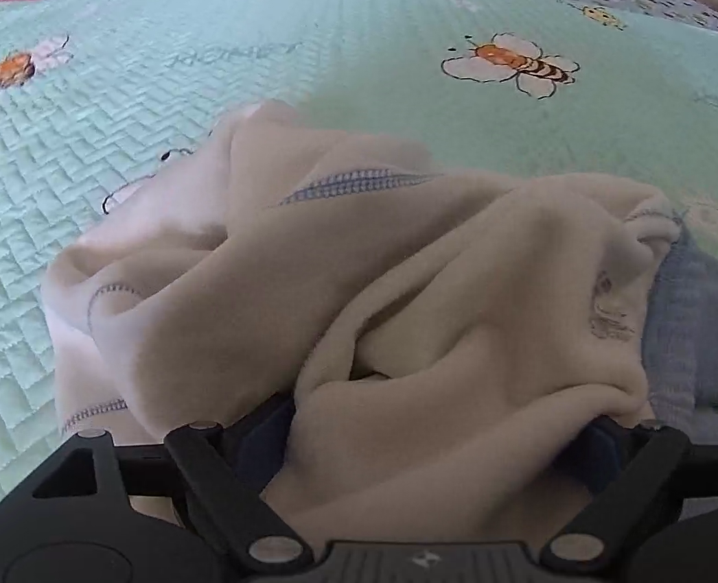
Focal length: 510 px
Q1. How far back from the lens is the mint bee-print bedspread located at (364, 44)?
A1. Around 47.1 centimetres.

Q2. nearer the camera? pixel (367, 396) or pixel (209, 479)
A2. Looks like pixel (209, 479).

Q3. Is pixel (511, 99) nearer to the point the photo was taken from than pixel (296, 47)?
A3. Yes.

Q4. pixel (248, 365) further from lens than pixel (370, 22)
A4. No.

